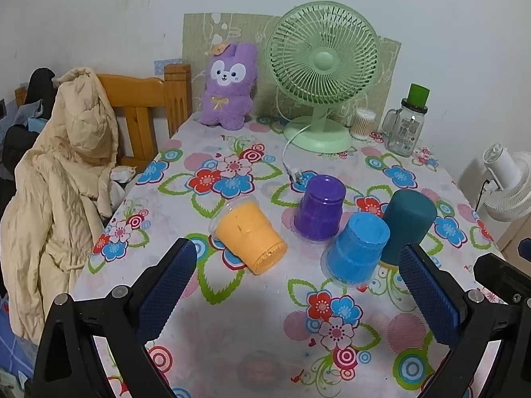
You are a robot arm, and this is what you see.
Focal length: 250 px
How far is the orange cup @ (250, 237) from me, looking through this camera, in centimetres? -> ~26.7 cm.
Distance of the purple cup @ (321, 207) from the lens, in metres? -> ~0.306 m.
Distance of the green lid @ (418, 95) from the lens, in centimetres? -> ~52.5 cm.
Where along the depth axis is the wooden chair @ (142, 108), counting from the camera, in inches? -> ~24.0 in.
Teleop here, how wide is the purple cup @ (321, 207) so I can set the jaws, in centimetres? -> ~5.8 cm.
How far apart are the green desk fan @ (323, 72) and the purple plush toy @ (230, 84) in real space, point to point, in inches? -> ~9.5 in.
